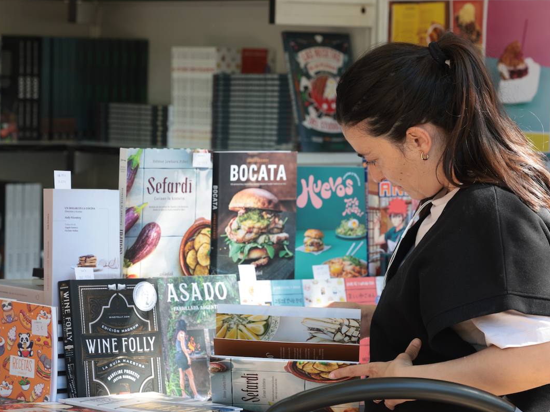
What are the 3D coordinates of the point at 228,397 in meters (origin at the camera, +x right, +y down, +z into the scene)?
(-0.10, 0.40, 3.39)

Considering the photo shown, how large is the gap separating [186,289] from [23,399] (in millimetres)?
514

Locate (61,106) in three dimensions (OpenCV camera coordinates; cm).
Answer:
(-102, -47, 771)

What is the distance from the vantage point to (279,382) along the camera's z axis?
3.34 meters

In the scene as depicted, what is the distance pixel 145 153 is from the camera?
3.76 meters

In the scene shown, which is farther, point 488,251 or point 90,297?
point 90,297

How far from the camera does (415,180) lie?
2815mm

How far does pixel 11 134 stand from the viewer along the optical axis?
7583 mm

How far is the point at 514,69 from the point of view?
215 inches

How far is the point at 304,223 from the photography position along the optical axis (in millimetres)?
4229

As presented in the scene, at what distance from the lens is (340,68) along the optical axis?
20.8 ft

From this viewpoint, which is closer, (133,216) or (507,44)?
(133,216)

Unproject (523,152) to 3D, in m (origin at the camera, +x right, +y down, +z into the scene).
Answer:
(0.43, -0.09, 2.75)

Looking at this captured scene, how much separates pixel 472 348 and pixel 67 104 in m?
5.30

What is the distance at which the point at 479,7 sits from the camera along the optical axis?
18.3ft

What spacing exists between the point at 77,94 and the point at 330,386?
566 centimetres

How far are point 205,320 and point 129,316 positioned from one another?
0.26 metres

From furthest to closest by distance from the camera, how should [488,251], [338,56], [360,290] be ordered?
1. [338,56]
2. [360,290]
3. [488,251]

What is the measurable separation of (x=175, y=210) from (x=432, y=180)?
3.87 feet

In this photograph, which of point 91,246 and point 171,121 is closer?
point 91,246

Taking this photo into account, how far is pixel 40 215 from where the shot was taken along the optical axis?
7464 mm

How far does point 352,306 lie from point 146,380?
518 mm

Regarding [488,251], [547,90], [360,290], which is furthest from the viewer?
[547,90]
